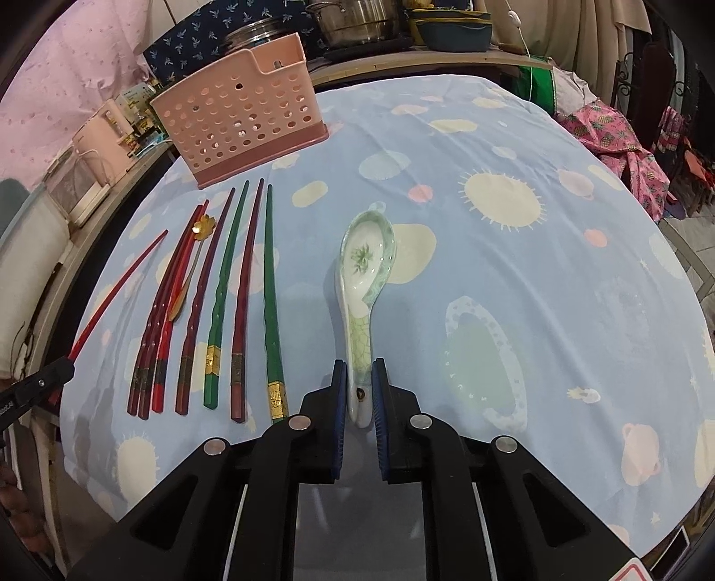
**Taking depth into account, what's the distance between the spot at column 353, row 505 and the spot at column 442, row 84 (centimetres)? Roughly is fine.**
I get 56 centimetres.

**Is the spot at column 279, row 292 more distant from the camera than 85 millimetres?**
yes

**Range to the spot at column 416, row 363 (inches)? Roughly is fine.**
It's about 5 inches away.

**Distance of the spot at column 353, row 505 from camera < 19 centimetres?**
yes

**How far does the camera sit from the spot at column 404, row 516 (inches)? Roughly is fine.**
About 4 inches from the camera.

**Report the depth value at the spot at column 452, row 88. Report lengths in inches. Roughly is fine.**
Maybe 13 inches.

